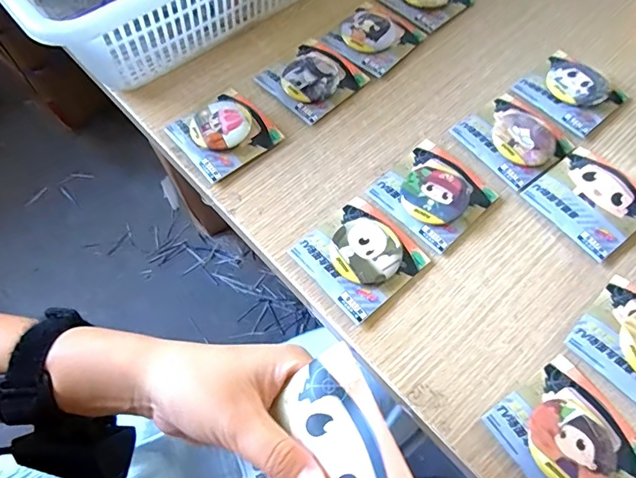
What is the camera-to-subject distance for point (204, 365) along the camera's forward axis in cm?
23.5

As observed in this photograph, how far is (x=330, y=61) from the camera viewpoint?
1.543ft

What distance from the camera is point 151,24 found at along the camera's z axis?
40.8cm

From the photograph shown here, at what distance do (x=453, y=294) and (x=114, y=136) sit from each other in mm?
1233

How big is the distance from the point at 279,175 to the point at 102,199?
1007 mm

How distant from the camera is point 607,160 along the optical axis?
42.2 cm

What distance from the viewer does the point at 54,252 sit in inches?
47.73

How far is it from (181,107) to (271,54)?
0.111m

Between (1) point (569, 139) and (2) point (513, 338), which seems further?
(1) point (569, 139)

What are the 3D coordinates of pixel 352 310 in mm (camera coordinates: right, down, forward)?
(26, 55, 354)

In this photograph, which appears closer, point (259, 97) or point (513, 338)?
point (513, 338)

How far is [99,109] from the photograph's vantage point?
1.334 metres

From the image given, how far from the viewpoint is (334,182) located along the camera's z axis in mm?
417

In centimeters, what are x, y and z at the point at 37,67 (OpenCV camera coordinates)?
(-70.5, -43.2, 116.9)

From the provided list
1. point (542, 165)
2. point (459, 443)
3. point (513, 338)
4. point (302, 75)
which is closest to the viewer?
point (459, 443)

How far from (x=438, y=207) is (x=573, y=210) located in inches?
4.49

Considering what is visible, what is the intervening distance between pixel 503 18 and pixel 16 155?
4.328ft

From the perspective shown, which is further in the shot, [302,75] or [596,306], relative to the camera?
[302,75]

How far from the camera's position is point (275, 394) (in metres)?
0.232

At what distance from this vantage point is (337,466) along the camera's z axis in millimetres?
206

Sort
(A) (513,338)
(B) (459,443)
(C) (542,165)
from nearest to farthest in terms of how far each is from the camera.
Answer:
1. (B) (459,443)
2. (A) (513,338)
3. (C) (542,165)

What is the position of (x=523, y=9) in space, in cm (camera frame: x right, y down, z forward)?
(23.0, -25.6, 52.0)

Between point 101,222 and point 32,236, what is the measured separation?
180 mm
